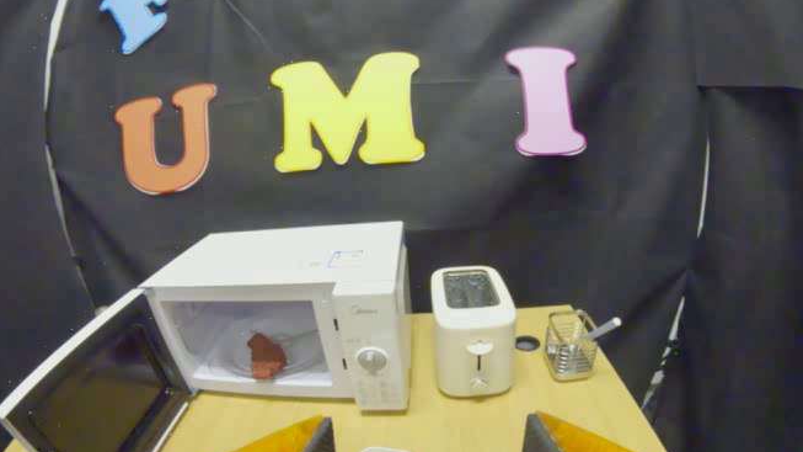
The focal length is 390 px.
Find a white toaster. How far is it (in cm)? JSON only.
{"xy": [474, 307], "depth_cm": 59.2}
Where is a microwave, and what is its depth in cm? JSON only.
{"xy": [271, 317], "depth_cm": 78.7}
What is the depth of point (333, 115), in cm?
84.9
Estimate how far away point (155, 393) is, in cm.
49.9
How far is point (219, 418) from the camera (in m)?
0.55
